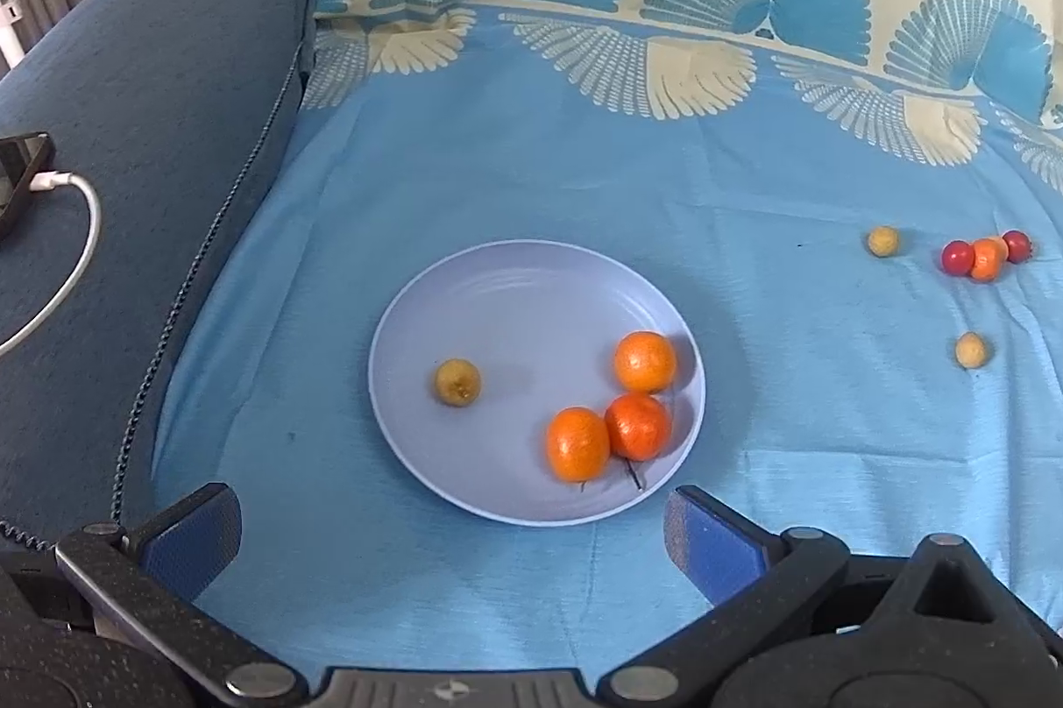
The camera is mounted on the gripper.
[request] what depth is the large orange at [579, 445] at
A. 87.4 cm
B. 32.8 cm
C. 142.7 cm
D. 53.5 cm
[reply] B
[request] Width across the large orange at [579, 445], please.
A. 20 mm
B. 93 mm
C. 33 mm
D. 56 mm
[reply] C
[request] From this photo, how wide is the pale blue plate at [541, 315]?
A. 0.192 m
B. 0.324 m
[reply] A
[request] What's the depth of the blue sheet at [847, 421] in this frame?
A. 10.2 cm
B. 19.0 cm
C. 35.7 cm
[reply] C
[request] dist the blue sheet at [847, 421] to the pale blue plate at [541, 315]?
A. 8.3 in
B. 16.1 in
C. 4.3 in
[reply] A
